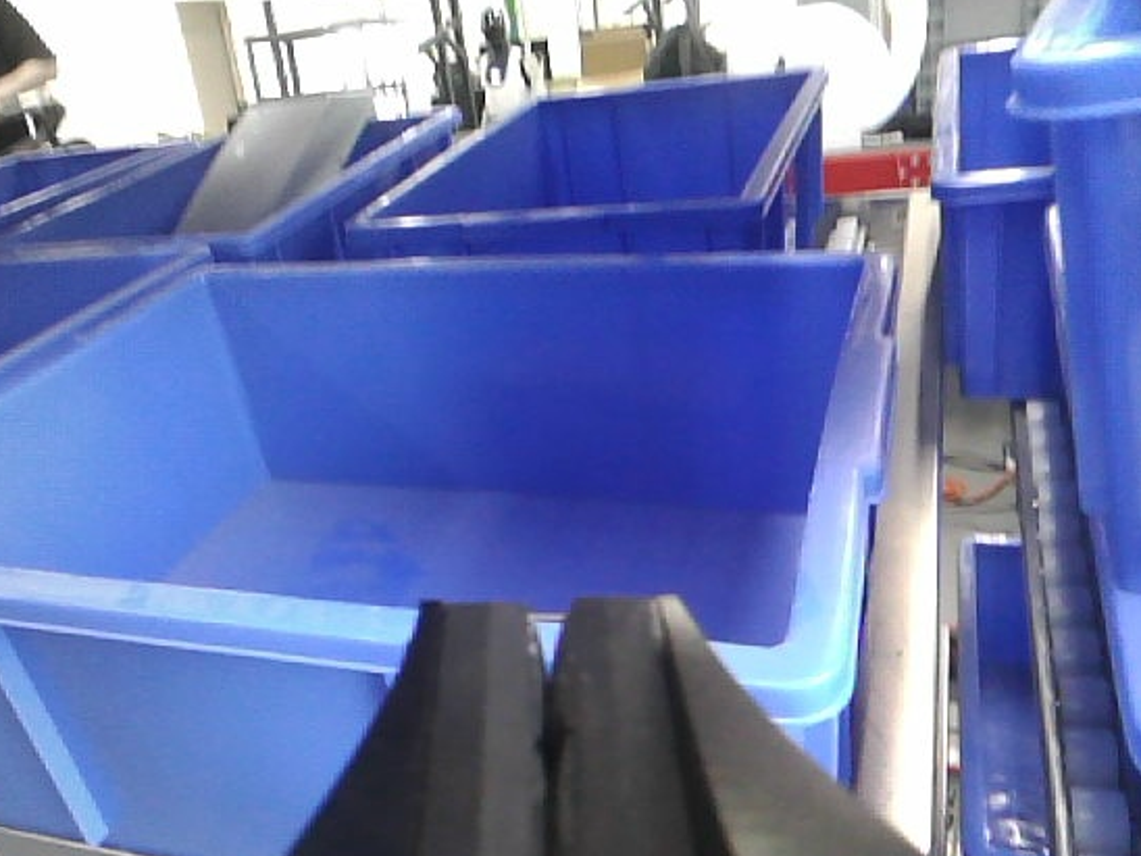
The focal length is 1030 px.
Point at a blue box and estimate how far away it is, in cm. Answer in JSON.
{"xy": [706, 163], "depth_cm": 109.0}
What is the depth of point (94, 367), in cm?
62.2
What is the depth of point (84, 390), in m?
0.614
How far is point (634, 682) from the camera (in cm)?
10.0
